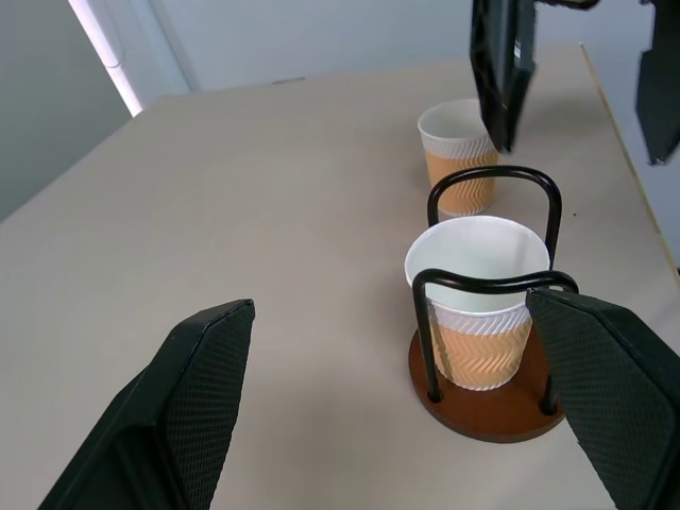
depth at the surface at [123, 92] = 83.0 centimeters
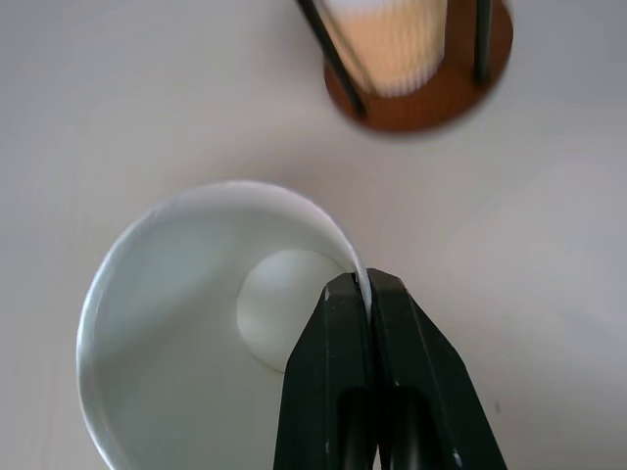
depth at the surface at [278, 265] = 14.9 centimeters
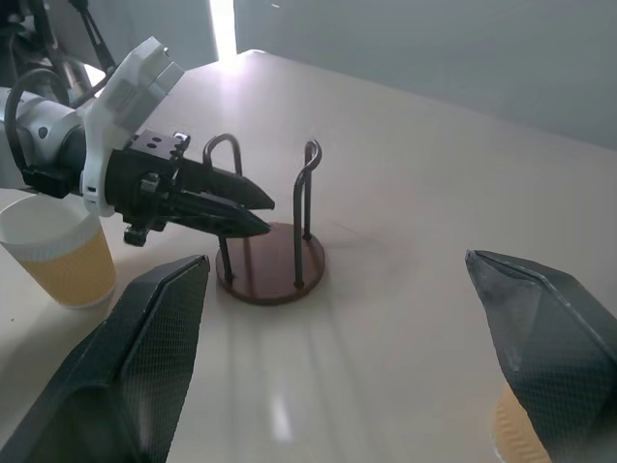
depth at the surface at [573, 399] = 6.5 centimeters
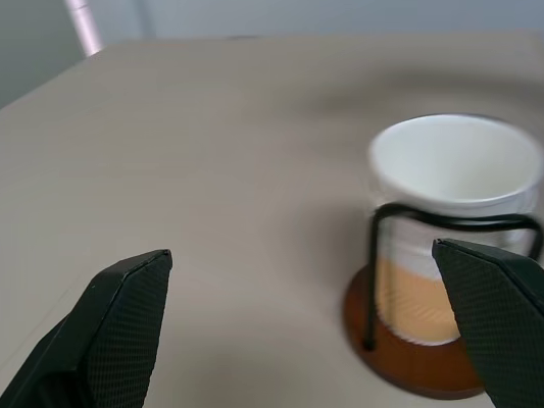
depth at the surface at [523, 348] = 7.0 centimeters
